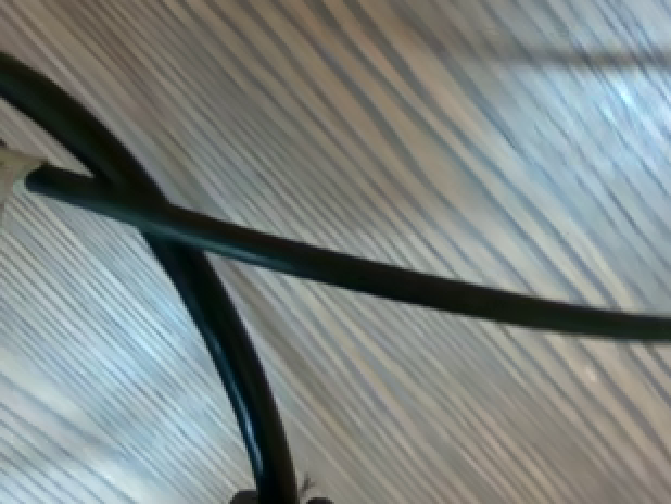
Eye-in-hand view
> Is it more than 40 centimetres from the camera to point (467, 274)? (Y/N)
N.
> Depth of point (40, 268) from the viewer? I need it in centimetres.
About 21.4 centimetres.
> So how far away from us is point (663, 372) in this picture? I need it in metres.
About 0.207 metres.
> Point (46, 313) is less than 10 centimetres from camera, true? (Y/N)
N.
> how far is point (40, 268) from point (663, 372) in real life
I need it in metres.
About 0.189 metres.
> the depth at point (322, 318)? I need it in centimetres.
About 21.1 centimetres.
